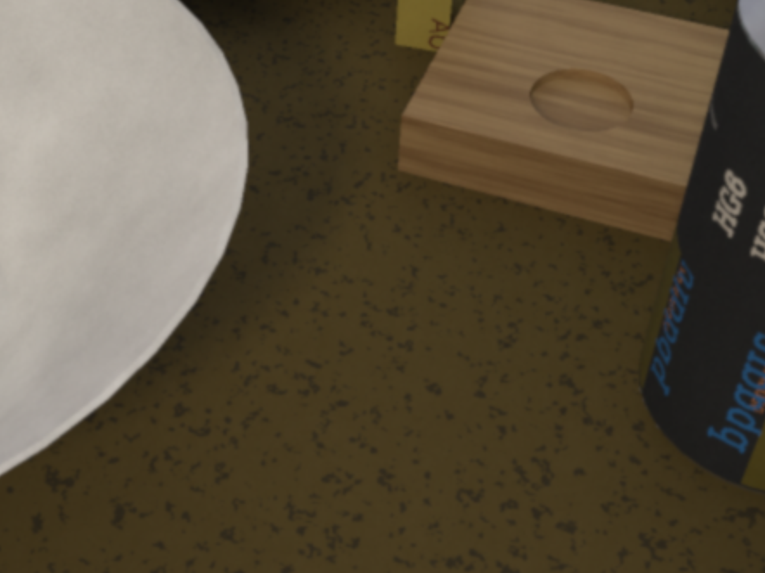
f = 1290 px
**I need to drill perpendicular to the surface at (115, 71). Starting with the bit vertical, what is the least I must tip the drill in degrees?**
43 degrees

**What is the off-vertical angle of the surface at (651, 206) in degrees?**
0 degrees

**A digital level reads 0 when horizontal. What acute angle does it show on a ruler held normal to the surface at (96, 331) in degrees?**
47 degrees

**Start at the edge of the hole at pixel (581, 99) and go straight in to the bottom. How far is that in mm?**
4 mm

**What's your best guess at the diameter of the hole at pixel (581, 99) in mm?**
31 mm

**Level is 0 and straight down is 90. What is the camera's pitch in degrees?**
46 degrees

